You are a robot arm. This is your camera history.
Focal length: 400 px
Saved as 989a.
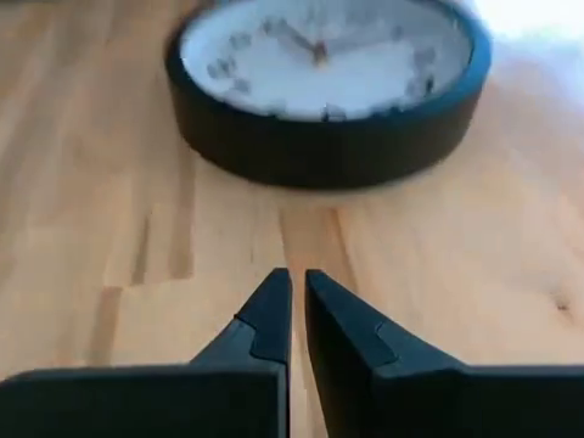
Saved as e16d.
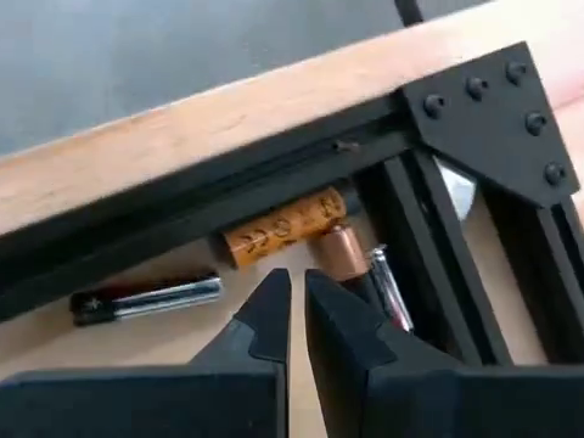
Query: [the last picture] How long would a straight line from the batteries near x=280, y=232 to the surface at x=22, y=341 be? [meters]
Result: About 0.084 m apart.
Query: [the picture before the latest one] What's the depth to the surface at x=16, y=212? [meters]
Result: The camera is 0.203 m from the surface at x=16, y=212.
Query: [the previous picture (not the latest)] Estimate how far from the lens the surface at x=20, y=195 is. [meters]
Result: It's roughly 0.212 m from the lens.
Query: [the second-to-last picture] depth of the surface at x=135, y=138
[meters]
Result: Somewhere near 0.244 m.
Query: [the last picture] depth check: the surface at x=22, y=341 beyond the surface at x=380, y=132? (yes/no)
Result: No
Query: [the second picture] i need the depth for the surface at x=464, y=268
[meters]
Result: Its depth is about 0.149 m.
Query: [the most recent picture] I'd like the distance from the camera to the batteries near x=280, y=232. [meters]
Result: 0.129 m or so.
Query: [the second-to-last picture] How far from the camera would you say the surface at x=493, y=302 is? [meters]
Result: It's 0.171 m away.
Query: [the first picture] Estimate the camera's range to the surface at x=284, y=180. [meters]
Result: It's roughly 0.210 m from the lens.
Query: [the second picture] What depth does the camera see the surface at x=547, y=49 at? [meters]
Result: Maybe 0.192 m.
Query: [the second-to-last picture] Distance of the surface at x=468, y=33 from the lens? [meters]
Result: Somewhere near 0.241 m.
